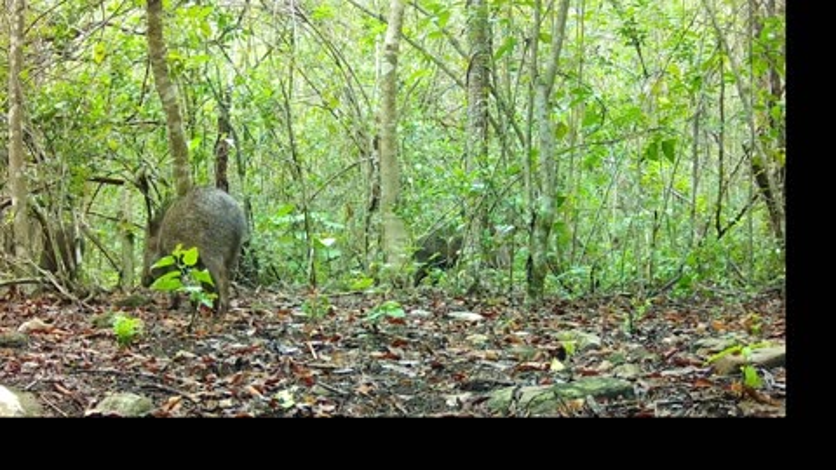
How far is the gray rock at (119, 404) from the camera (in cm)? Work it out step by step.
Edges: (86, 410), (153, 410)
Physical span ≈ 19.0 cm
Apparent span = 153 − 86 = 67 px
Focal length ≈ 980 px
Distance from the camera = focal length × physical span ÷ apparent span = 980 × 19.0 ÷ 67 = 277.9 cm
